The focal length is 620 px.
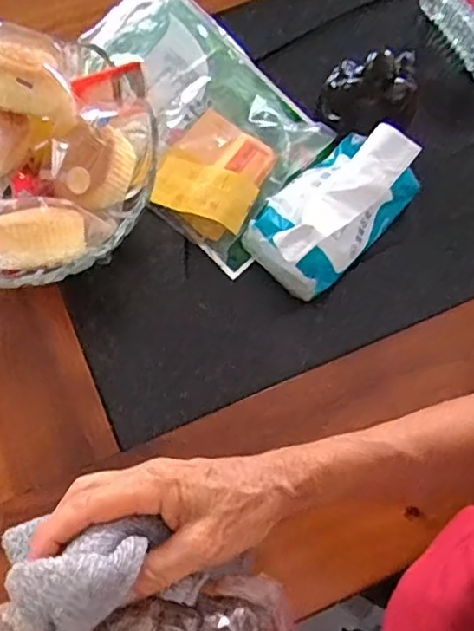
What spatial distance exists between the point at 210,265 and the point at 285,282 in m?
0.078

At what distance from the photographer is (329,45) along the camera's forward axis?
730 mm

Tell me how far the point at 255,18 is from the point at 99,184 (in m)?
0.344

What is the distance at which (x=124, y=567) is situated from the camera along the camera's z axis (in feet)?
0.969

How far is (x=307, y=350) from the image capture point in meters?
0.601

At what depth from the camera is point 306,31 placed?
72.1 centimetres

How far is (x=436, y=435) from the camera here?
1.199 feet

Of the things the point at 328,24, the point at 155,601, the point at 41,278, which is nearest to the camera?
the point at 155,601

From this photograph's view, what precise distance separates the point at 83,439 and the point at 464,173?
0.455 meters

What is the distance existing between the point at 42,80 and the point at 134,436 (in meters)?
0.305

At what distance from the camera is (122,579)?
29.3 cm

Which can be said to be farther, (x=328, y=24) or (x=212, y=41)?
(x=328, y=24)

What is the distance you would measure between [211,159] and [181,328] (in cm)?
16.3

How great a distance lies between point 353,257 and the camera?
0.574 meters

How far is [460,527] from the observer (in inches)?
18.47

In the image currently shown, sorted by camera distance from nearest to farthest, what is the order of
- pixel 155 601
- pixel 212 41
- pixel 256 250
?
1. pixel 155 601
2. pixel 256 250
3. pixel 212 41

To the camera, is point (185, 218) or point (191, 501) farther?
point (185, 218)

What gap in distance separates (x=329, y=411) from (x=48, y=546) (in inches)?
12.32

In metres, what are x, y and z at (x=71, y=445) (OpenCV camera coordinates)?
(-0.149, 0.118, 0.556)

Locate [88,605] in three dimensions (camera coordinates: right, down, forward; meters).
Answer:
(-0.069, 0.134, 0.282)

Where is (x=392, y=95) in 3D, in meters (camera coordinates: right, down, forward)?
(0.145, -0.205, 0.589)

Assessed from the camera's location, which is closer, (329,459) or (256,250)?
(329,459)

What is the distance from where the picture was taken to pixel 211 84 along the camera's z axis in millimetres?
624
